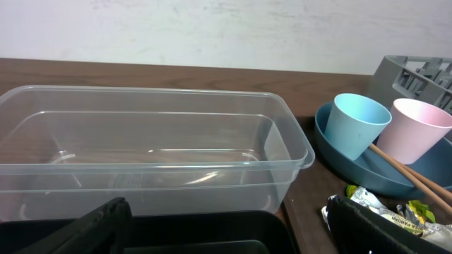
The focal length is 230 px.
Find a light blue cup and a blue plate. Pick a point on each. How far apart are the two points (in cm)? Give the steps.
Light blue cup: at (354, 133), depth ≈ 30.7 cm
Blue plate: at (436, 168), depth ≈ 32.4 cm
Difference in the image plane ≈ 13.8 cm
Depth difference = 32.4 − 30.7 = 1.7 cm
Straight-line distance = √(difference in the image plane² + depth difference²) = √(13.8² + 1.7²) = 13.9 cm
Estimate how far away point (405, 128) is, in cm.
31.9
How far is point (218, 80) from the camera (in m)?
0.55
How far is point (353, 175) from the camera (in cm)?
30.2
